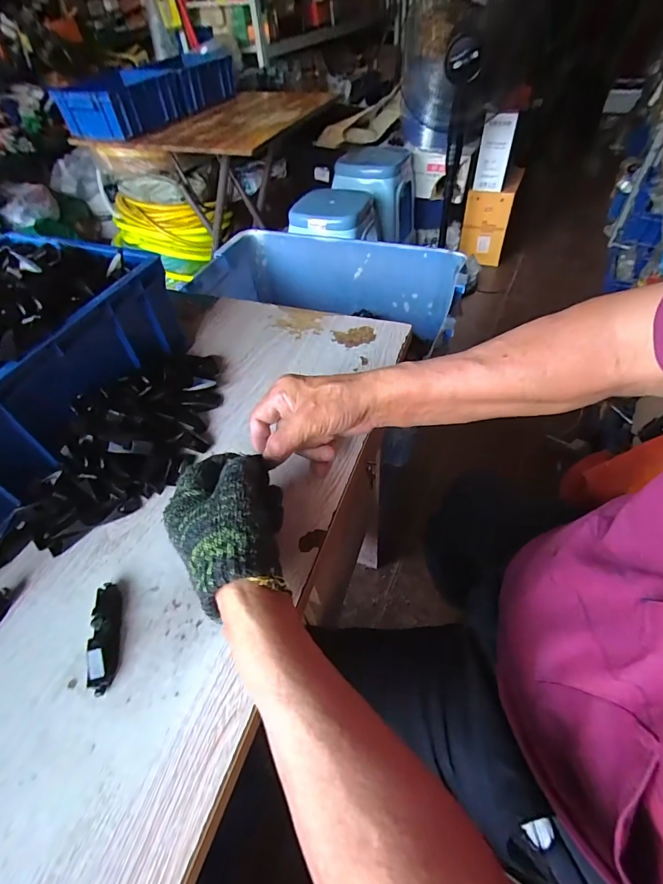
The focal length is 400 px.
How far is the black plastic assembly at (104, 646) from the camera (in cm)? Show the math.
Edges: (108, 583), (99, 695)
Real size ≈ 8.9 cm
Size in pixels = √((108 - 99)² + (695 - 583)²) = 112 px
Depth = focal length · real size / size in pixels = 400 · 8.9 / 112 = 31.8 cm
